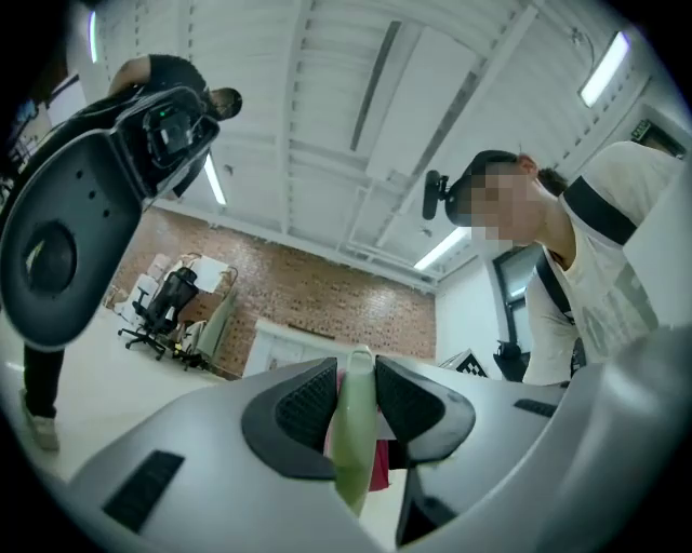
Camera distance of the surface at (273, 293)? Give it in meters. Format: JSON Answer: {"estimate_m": 2.553}
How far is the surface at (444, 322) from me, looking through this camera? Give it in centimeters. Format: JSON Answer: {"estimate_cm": 293.2}
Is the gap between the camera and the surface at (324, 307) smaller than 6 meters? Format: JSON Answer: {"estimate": true}
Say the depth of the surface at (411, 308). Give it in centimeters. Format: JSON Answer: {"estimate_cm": 317.5}
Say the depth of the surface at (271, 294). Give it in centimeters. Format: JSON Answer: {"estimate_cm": 254.1}
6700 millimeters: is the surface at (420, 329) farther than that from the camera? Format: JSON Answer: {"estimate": false}
